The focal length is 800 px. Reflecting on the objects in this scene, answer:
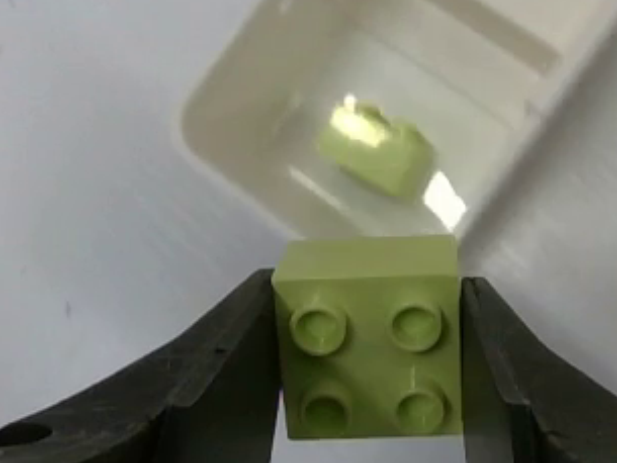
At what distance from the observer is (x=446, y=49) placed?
11.37 inches

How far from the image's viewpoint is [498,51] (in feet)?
0.930

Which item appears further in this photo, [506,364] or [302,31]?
[302,31]

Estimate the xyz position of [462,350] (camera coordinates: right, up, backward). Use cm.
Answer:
(2.6, -2.0, -13.1)

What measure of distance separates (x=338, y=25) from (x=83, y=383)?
0.557 feet

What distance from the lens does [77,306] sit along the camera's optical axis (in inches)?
12.85

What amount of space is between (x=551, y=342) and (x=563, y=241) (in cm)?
3.6

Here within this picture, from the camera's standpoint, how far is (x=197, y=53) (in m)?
0.321

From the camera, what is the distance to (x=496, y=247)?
0.281 m

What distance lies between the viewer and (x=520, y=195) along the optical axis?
0.918ft

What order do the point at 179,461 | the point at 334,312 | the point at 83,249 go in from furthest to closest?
the point at 83,249 > the point at 334,312 > the point at 179,461

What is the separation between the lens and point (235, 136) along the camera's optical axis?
0.287m

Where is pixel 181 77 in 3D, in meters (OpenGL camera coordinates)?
(-0.050, 0.061, -0.322)

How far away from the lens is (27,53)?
0.343 m

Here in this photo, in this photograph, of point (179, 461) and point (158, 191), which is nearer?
point (179, 461)

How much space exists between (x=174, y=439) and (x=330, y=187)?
22.3 cm

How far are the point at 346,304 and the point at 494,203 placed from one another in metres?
0.162

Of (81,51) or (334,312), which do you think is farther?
(81,51)

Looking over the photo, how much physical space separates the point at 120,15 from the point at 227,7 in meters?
0.047

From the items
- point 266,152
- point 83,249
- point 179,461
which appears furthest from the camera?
point 83,249

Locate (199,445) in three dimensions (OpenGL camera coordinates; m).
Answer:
(-0.011, -0.023, -0.088)

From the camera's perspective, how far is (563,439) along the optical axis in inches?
2.81

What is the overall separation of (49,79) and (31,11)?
0.105 feet
